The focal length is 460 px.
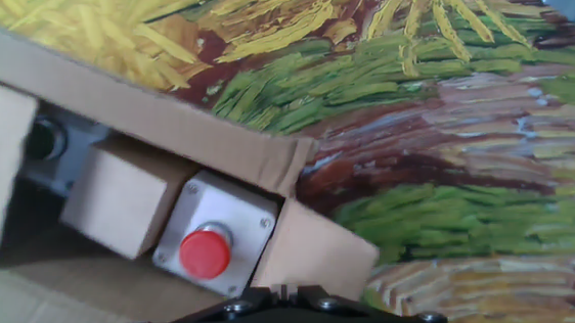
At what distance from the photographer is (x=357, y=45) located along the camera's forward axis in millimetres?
388

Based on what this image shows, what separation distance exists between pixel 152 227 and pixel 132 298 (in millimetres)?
48

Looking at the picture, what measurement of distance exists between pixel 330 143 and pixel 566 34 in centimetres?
21.2

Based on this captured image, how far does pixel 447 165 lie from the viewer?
398 mm

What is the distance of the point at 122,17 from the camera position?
1.292ft

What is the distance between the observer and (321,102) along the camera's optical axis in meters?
0.396

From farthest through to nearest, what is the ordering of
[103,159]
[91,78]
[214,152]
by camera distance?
[103,159] → [214,152] → [91,78]

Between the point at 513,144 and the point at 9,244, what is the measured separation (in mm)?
386

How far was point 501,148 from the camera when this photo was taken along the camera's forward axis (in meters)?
0.394

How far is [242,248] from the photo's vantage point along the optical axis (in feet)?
1.106

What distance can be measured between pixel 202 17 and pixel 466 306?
34.1cm

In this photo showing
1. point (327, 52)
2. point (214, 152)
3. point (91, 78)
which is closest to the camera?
point (91, 78)

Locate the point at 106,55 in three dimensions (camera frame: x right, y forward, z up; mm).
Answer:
(-154, 398, 90)

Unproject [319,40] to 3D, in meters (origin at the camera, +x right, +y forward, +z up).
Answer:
(0.027, 0.389, 0.102)

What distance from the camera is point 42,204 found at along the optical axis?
0.336 meters

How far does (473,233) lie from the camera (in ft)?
1.326

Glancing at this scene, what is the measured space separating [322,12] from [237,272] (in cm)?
22.1

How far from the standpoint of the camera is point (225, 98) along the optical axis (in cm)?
39.9

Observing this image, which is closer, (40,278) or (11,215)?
(40,278)

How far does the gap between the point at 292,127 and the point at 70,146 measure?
0.173m

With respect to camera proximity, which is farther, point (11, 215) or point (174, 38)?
point (174, 38)

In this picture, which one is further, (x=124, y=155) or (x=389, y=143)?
(x=389, y=143)

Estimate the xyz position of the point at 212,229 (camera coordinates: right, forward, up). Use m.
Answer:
(-0.052, 0.321, -0.047)
